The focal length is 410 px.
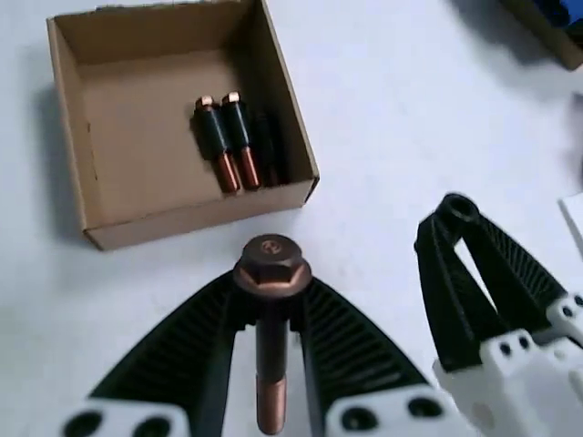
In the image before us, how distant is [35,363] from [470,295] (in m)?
0.25

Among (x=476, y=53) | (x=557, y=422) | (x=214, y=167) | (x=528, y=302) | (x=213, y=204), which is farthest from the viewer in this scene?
(x=476, y=53)

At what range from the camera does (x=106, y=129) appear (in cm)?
30.3

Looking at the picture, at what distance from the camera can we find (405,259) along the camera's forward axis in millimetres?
319

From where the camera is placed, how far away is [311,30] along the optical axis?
14.28 inches

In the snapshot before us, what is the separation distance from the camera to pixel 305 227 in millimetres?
312

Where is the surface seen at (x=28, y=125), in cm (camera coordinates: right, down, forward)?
(-18.1, -6.3, 29.5)

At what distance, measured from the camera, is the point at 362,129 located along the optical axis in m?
0.34

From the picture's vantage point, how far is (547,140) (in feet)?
1.23

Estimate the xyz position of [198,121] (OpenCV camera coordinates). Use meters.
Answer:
(-0.065, -0.070, 0.316)

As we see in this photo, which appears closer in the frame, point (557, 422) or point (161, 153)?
point (557, 422)

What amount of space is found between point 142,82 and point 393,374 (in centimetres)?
29.9

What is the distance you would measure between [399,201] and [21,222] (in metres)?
0.27

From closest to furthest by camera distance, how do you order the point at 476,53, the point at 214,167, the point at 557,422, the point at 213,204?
the point at 557,422 < the point at 213,204 < the point at 214,167 < the point at 476,53

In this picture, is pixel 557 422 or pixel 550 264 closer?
pixel 557 422

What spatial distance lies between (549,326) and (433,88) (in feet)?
0.83

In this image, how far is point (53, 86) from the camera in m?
0.31

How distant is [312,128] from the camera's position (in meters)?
0.34

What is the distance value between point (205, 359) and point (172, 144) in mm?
244

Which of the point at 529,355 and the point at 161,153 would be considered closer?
the point at 529,355

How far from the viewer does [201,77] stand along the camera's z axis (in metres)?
0.33

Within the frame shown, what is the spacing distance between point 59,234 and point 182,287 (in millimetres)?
89

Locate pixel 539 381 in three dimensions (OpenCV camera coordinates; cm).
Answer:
(9.3, 6.1, 15.0)
